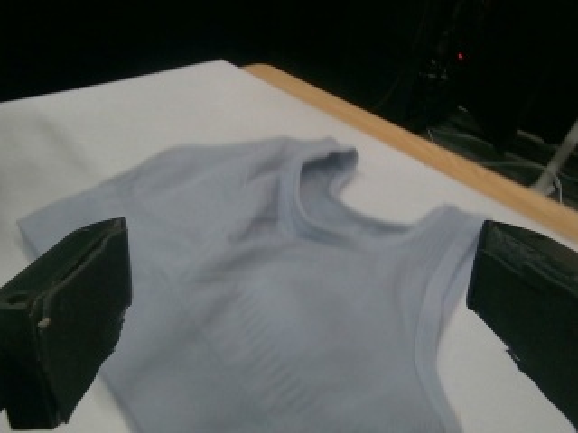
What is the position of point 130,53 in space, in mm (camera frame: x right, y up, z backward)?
(-419, 434, -1008)

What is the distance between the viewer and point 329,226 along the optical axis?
1.107 ft

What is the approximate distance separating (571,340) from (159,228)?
26.4cm

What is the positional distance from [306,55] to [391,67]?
355 mm

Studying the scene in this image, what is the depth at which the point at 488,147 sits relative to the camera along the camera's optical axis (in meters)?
1.91

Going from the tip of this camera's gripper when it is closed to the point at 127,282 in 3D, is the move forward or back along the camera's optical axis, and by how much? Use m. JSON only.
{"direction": "back", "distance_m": 0.028}

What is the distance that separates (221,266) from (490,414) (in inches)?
7.51

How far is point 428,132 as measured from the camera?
1939 mm

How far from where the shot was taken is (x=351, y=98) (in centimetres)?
163.3

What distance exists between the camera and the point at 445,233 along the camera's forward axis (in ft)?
1.14

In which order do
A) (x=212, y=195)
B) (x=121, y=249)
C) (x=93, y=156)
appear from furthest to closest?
(x=93, y=156) → (x=212, y=195) → (x=121, y=249)

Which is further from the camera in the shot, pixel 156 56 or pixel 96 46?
pixel 156 56

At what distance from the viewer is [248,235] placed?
29.1cm

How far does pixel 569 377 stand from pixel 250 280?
0.21m

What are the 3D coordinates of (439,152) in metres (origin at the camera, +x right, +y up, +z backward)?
(0.204, 0.087, -0.549)

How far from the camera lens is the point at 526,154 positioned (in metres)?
1.89

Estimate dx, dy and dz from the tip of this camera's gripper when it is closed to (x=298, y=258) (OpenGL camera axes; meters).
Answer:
(0.007, -0.026, -0.187)

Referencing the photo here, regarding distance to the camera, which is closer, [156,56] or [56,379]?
[56,379]

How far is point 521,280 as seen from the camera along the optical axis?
0.08 metres

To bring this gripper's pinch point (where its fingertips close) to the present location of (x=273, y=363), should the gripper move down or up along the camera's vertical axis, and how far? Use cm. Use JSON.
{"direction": "down", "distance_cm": 8.1}

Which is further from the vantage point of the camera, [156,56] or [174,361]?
[156,56]

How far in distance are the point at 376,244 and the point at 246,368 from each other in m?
0.16

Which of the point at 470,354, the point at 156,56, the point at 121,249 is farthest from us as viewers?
the point at 156,56

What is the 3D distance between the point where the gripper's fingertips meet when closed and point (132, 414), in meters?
0.16

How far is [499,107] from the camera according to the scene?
1678 millimetres

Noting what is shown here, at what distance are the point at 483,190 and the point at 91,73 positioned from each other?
36.17 inches

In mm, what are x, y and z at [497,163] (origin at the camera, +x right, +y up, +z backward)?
(914, 234, -1794)
